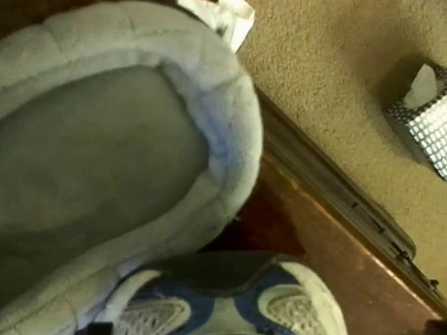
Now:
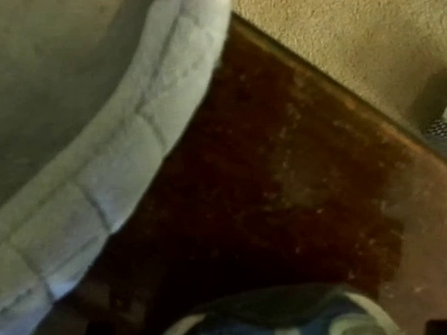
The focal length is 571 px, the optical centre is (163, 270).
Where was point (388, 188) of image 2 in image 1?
[307, 248]
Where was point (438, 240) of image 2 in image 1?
[335, 287]
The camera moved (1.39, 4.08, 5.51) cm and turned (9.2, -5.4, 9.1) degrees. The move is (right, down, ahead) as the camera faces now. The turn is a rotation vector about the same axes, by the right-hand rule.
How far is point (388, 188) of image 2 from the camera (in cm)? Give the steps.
Same point in image 1: (307, 248)
Lens distortion: small
Without the rotation = (307, 248) rotated by (-9.2, 5.4, -9.1) degrees = (368, 313)
Disparity in y = 313 - 188 = 125 px
Pixels from centre = 313 - 270 = 43 px
Depth = (focal length * move down - pixels from centre * move ahead) / disparity = (571 * 4.08 - 43 * 5.51) / 125 = (2329.68 - 236.93) / 125 = 2092.75 / 125 = 16.7 cm
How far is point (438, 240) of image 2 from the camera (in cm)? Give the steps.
Same point in image 1: (335, 287)
Lens distortion: small
Without the rotation = (335, 287) rotated by (-9.2, 5.4, -9.1) degrees = (406, 348)
Disparity in y = 348 - 240 = 108 px
Pixels from centre = 348 - 270 = 78 px
Depth = (focal length * move down - pixels from centre * move ahead) / disparity = (571 * 4.08 - 78 * 5.51) / 108 = (2329.68 - 429.78) / 108 = 1899.9 / 108 = 17.6 cm
